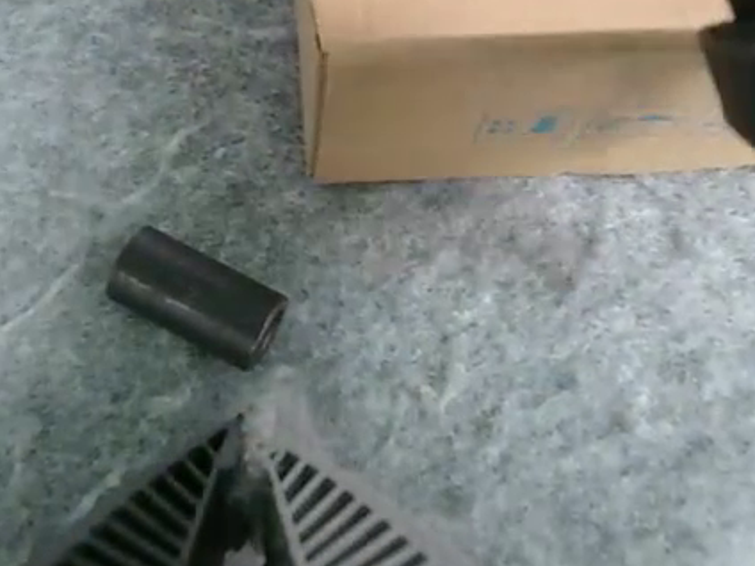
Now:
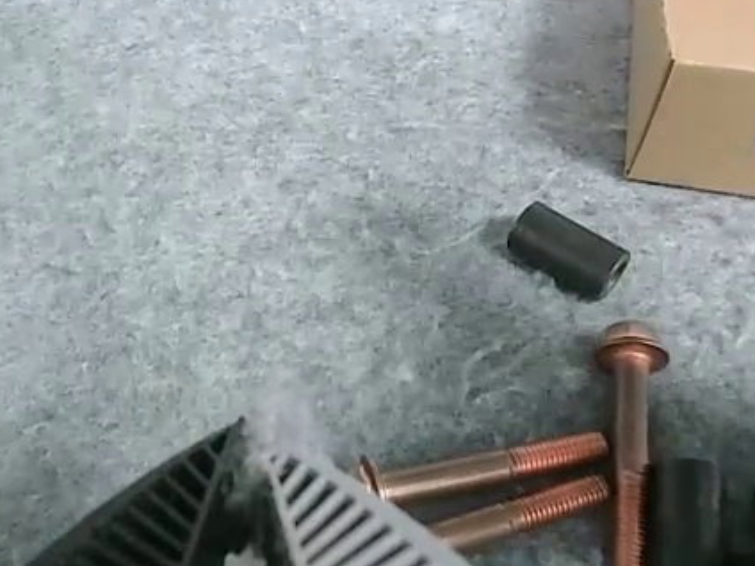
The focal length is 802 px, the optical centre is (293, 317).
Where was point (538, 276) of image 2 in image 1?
[165, 339]
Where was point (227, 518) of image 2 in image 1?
on the gripper
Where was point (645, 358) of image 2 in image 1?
hidden
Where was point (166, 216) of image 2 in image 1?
out of view
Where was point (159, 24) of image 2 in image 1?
out of view
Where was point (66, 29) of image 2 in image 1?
out of view
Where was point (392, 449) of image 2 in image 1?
out of view
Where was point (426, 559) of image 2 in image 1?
on the gripper
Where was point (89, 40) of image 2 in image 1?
out of view
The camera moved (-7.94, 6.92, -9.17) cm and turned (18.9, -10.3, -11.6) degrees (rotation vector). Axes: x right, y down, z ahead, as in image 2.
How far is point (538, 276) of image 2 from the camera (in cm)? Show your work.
Match in image 1: (165, 339)
Lens distortion: small
Corrected for the turn = (165, 339) rotated by (-18.9, 10.3, 11.6) degrees = (277, 600)
Shift in y = 600 - 276 = 324 px
Pixels from centre = 600 - 317 = 283 px
Depth = (focal length * move down - pixels from centre * move ahead) / shift = (802 * 6.92 - 283 * (-9.17)) / 324 = (5549.84 - (-2595.11)) / 324 = 8144.95 / 324 = 25.1 cm
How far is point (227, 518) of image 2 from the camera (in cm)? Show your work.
Match in image 1: it moves with the camera, so can't triangulate
Estimated depth ≈ 11.9 cm
